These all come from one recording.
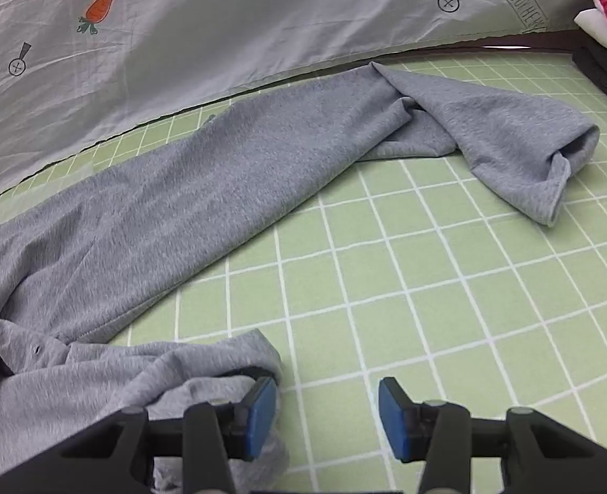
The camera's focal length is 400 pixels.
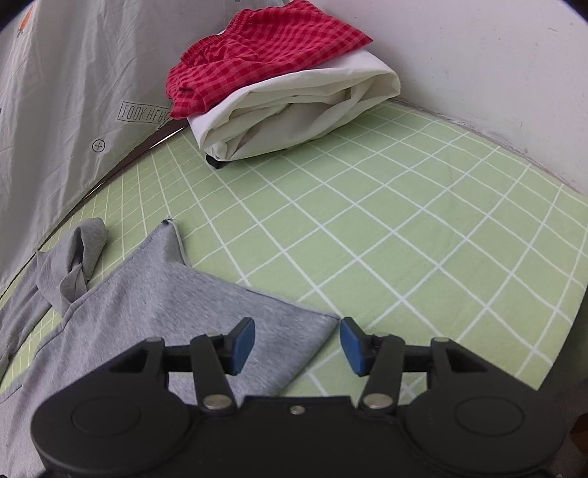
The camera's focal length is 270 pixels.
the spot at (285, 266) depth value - 8 inches
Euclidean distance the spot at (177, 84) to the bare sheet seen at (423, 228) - 13 inches
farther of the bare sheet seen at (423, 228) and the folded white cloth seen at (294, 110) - the folded white cloth
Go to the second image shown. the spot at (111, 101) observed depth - 15 inches
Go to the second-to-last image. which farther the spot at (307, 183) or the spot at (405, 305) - the spot at (307, 183)
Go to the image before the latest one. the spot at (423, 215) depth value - 11 inches
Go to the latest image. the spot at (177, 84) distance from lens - 10 inches
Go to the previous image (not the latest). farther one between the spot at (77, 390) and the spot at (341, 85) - the spot at (341, 85)
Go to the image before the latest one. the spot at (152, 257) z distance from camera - 11 inches
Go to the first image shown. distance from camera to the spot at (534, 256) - 10 inches
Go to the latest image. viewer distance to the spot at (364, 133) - 12 inches
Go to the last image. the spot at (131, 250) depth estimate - 11 inches
